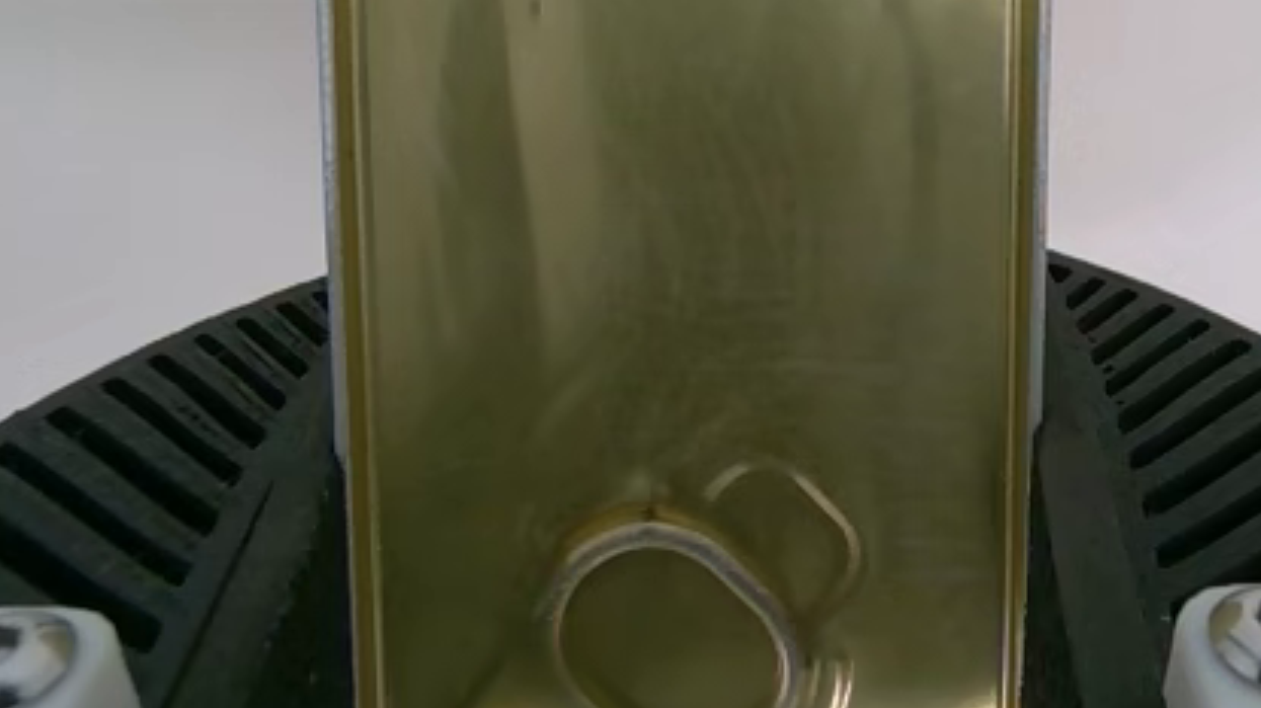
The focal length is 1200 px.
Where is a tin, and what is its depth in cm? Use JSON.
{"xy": [676, 180], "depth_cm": 8.8}
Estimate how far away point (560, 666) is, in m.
0.089
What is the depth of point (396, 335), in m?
0.087
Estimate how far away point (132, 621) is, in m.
0.072
